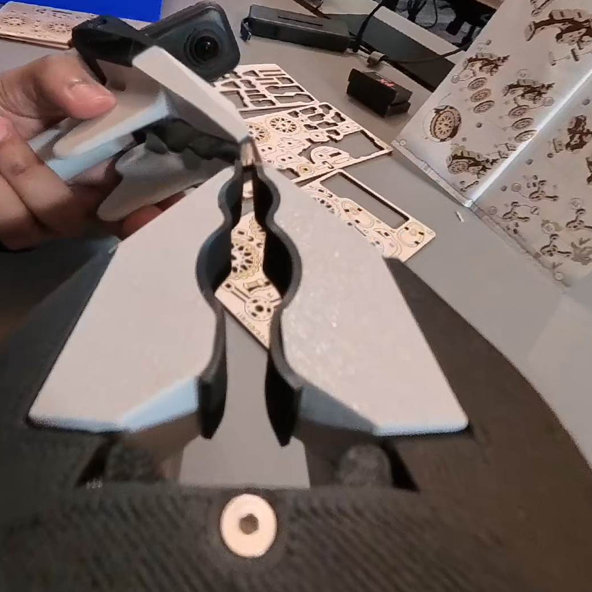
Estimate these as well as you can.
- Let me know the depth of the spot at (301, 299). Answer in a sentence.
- From the look of it, the spot at (301, 299) is 87mm from the camera.
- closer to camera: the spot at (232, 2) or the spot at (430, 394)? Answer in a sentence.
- Of the spot at (232, 2) and the spot at (430, 394), the one in front from the camera's view is the spot at (430, 394).
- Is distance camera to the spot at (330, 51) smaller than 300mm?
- nope
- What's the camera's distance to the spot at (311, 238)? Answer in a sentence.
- The spot at (311, 238) appears at a camera distance of 100mm.
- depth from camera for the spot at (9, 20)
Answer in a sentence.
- From where the picture was taken, the spot at (9, 20) is about 389mm away.
